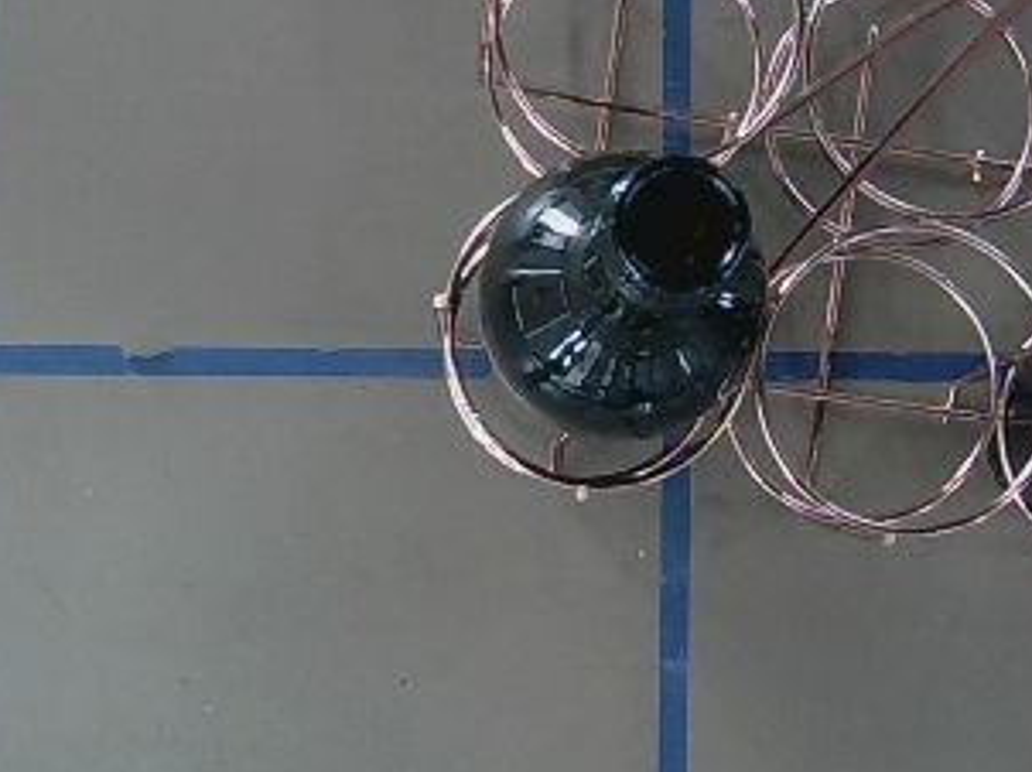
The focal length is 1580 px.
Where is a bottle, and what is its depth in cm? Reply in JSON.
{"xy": [623, 271], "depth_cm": 29.2}
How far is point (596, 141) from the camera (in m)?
0.545
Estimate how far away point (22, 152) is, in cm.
53.7
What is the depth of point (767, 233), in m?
0.547
